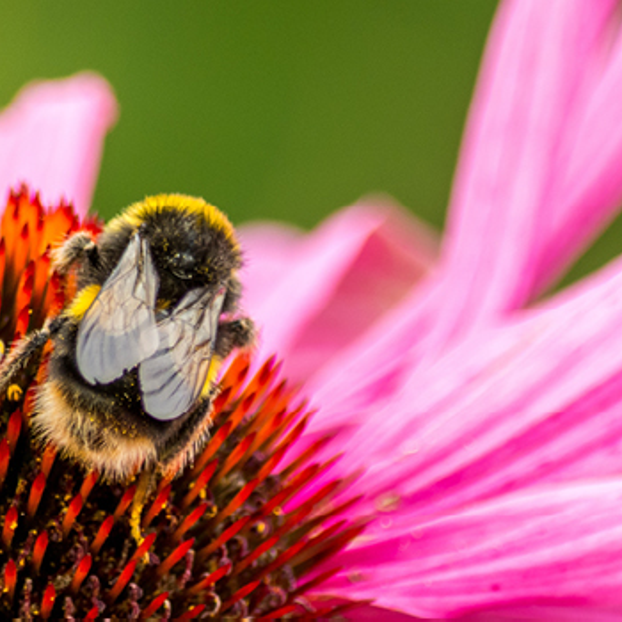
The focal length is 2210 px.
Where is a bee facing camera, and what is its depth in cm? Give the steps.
Location: (137, 340)
Endpoints: (87, 464), (194, 198)
Size in the image = √((194 − 87)² + (464 − 198)²) = 287 px
Real size ≈ 1.3 cm
Depth = focal length × real size ÷ size in the image = 2210 × 1.3 ÷ 287 = 10.0 cm
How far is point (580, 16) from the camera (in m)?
0.121
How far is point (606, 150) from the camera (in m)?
0.124
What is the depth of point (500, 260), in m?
0.124
